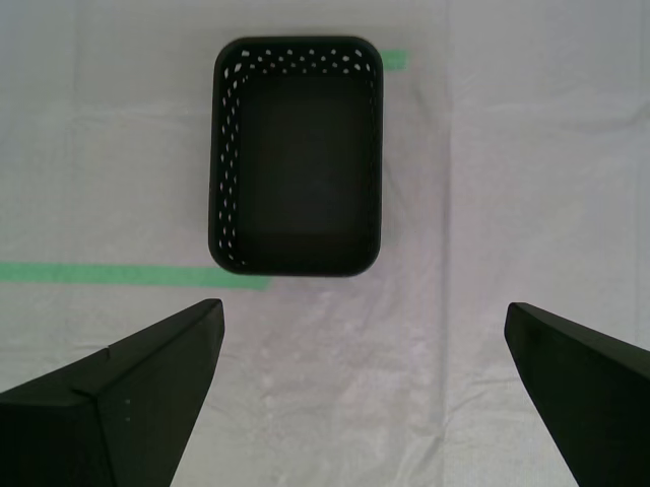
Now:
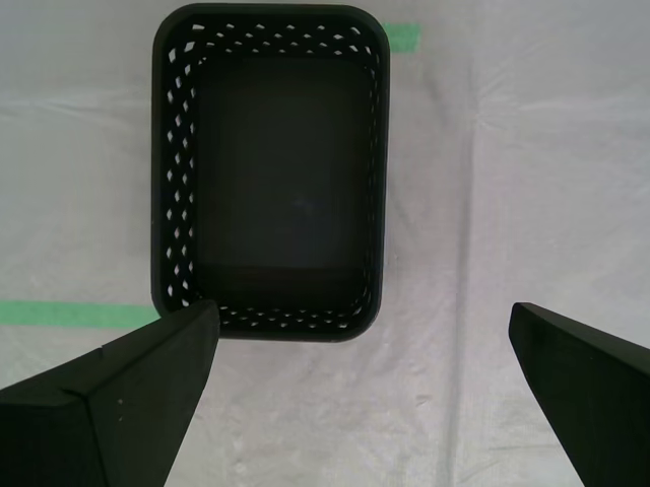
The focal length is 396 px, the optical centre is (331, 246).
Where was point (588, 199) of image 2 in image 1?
[543, 177]
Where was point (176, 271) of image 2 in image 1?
[224, 232]
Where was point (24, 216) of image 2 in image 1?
[106, 198]
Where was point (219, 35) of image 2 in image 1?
[259, 58]
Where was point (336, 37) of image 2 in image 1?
[344, 58]
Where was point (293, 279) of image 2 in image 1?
[312, 243]
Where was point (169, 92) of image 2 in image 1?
[223, 99]
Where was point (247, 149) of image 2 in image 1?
[277, 144]
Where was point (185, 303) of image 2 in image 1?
[230, 257]
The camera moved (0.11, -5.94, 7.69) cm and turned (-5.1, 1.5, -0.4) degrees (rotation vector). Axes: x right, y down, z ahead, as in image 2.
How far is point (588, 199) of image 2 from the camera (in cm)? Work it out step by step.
Match in image 1: (543, 177)
Lens distortion: small
With the camera's turn undone = (543, 177) rotated by (5.1, -1.5, 0.4) degrees = (534, 143)
Shift in y = 143 − 199 = -56 px
Pixels from centre = 143 − 246 = -103 px
Depth = (focal length × move down − pixels from centre × move ahead) / shift = (396 × (-5.94) − (-103) × 7.69) / (-56) = (-2352.24 − (-792.07)) / (-56) = -1560.17 / (-56) = 27.9 cm
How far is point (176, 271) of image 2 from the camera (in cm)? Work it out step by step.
Match in image 1: (224, 232)
Lens distortion: small
With the camera's turn undone = (224, 232) rotated by (5.1, -1.5, 0.4) degrees = (212, 195)
Shift in y = 195 − 271 = -76 px
Pixels from centre = 195 − 246 = -51 px
Depth = (focal length × move down − pixels from centre × move ahead) / shift = (396 × (-5.94) − (-51) × 7.69) / (-76) = (-2352.24 − (-392.19)) / (-76) = -1960.05 / (-76) = 25.8 cm
